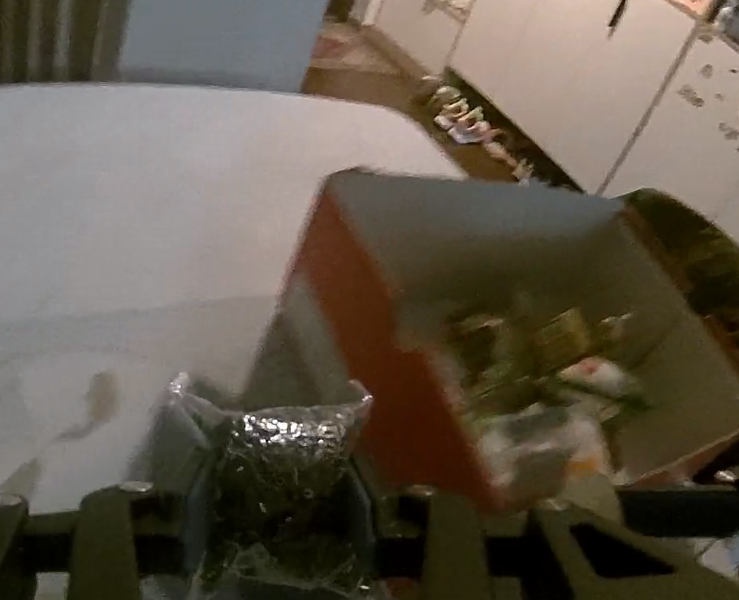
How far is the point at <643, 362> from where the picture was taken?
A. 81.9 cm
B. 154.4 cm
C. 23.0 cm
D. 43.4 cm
D
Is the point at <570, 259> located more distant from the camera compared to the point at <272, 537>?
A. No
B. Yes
B
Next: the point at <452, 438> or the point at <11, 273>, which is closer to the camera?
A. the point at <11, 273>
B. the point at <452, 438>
B
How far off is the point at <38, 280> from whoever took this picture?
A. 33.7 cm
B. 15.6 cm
A
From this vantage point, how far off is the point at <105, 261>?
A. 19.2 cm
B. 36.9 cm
B
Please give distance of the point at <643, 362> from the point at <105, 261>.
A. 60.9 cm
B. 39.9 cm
B
